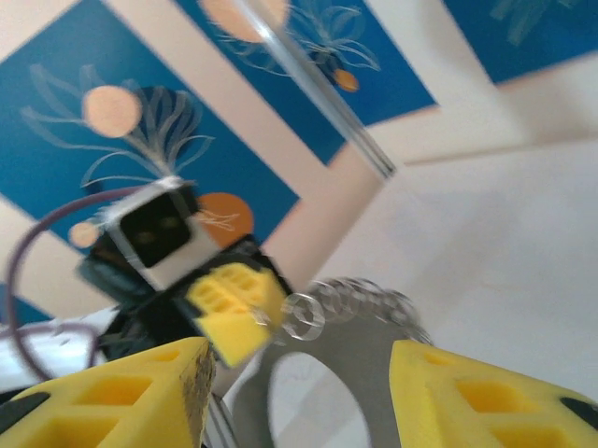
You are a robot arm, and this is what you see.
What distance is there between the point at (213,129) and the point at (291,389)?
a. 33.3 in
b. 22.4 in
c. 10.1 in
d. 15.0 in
b.
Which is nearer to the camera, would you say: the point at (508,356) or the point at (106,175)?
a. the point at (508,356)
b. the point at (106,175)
a.
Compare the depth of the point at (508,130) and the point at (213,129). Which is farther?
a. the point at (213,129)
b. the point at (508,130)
a.
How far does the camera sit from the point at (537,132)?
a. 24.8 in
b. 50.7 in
a.
